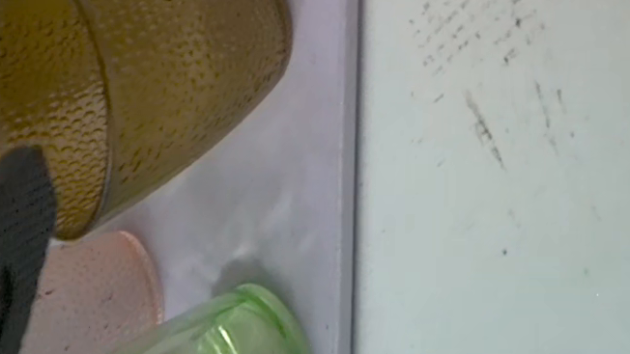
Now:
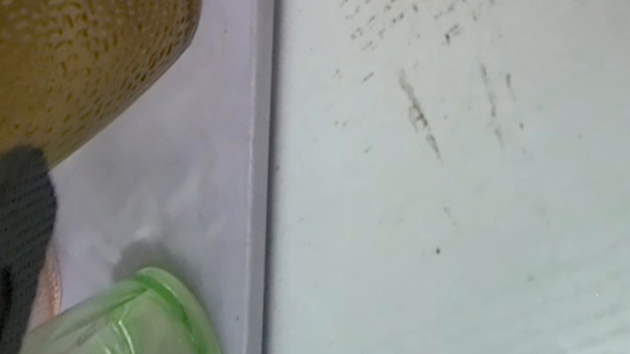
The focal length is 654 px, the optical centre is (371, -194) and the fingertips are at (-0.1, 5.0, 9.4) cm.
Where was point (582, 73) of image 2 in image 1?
[620, 86]
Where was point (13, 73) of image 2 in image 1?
[160, 83]
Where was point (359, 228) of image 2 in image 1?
[435, 235]
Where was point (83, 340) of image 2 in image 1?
[182, 345]
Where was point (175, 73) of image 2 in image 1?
[272, 100]
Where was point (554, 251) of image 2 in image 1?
[605, 247]
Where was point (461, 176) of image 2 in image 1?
[522, 182]
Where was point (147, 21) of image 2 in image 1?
[252, 50]
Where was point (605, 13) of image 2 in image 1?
out of view
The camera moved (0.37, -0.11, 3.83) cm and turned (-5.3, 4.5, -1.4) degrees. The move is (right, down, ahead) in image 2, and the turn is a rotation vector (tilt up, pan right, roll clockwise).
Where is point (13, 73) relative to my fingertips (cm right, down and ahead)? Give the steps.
In image 1: (160, 83)
Lens distortion: small
With the camera's turn undone = (160, 83) rotated by (5.3, -4.5, 1.4) degrees = (104, 15)
Disparity in x = 104 − 13 = 91 px
Pixels from centre = 104 − 371 = -267 px
Depth = (focal length × move right − pixels from centre × move ahead) ÷ disparity = (654 × 0.37 − (-267) × 3.83) ÷ 91 = (241.98 − (-1022.61)) ÷ 91 = 1264.59 ÷ 91 = 13.9 cm
Right of the camera ≈ -7.7 cm
Down from the camera ≈ 5.3 cm
From the fingertips = (right, down, depth) − fingertips = (-7.7, 5.3, 13.9) − (-0.1, 5.0, 9.4) = (-7.6, 0.3, 4.5) cm
Would closing now pinch that exact spot? no
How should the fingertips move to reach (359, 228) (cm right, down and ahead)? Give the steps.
In image 1: (435, 235)
Lens distortion: small
With the camera's turn undone = (435, 235) rotated by (5.3, -4.5, 1.4) degrees = (372, 152)
Disparity in y = 152 − 228 = -76 px
Pixels from centre = 152 − (-194) = 346 px
Depth = (focal length × move down − pixels from centre × move ahead) ÷ disparity = (654 × (-0.11) − 346 × 3.83) ÷ (-76) = (-71.94 − 1325.18) ÷ (-76) = -1397.12 ÷ (-76) = 18.4 cm
Right of the camera ≈ -0.3 cm
Down from the camera ≈ 11.2 cm
From the fingertips = (right, down, depth) − fingertips = (-0.3, 11.2, 18.4) − (-0.1, 5.0, 9.4) = (-0.2, 6.2, 9.0) cm
Would closing now pinch that exact spot? no
